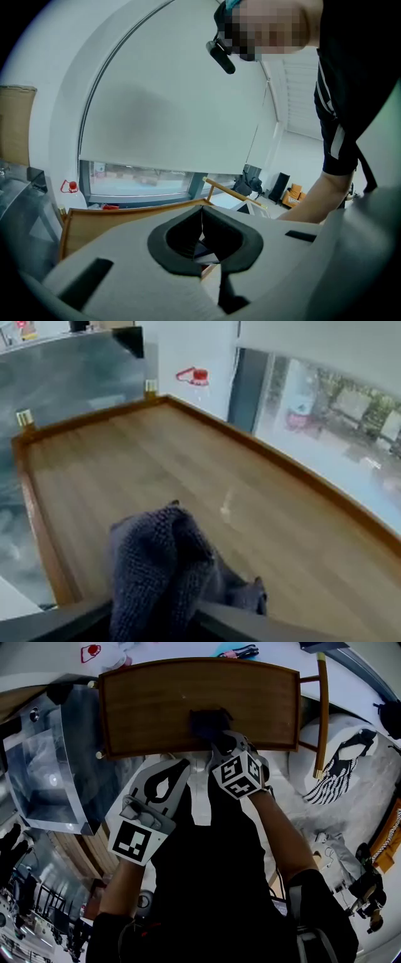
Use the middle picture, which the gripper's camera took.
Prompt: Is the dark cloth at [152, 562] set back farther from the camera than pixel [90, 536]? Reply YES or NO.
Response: NO

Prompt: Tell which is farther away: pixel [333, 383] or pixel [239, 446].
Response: pixel [333, 383]

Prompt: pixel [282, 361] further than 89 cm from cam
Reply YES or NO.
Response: NO

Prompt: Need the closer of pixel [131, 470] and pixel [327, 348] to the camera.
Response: pixel [131, 470]

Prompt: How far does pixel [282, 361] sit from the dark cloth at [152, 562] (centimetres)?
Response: 77.6

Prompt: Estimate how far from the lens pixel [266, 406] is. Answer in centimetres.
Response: 73.3

